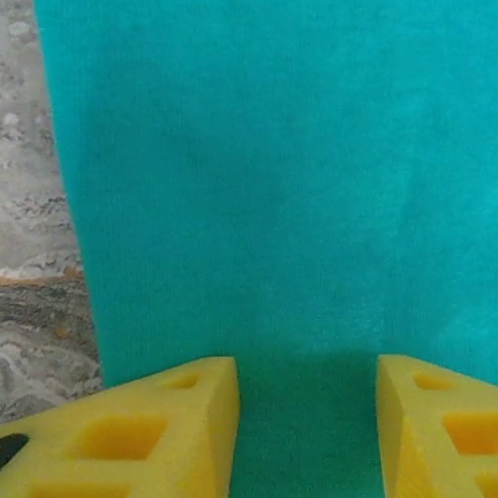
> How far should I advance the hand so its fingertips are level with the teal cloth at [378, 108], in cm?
It's 2.2 cm.
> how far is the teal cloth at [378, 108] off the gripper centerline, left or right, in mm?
13 mm to the right to line up with the teal cloth at [378, 108].
